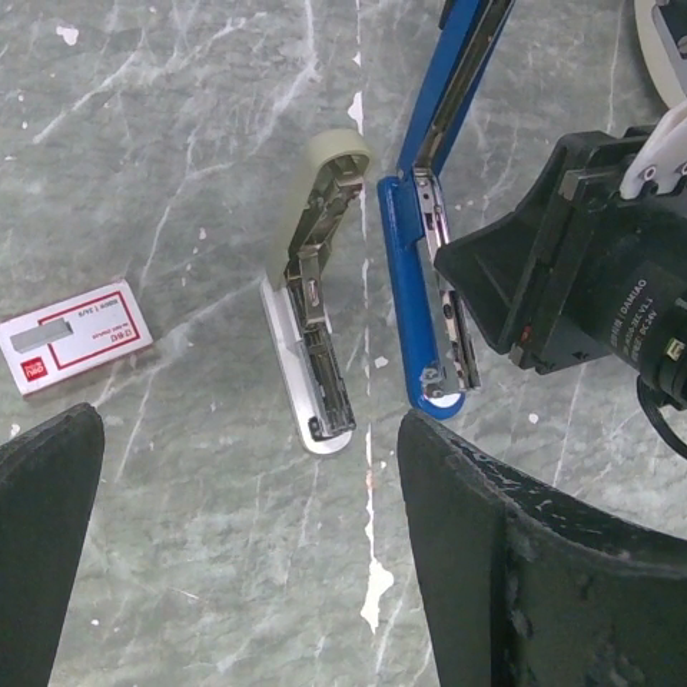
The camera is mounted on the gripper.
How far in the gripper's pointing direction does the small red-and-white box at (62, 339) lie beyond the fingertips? 0.113 m.
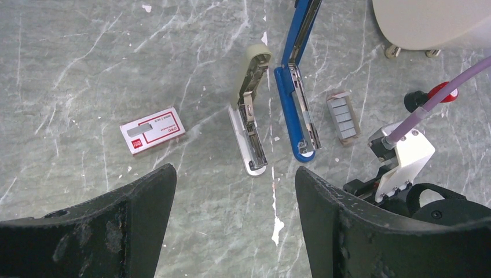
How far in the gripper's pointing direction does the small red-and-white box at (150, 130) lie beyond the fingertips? 0.119 m.
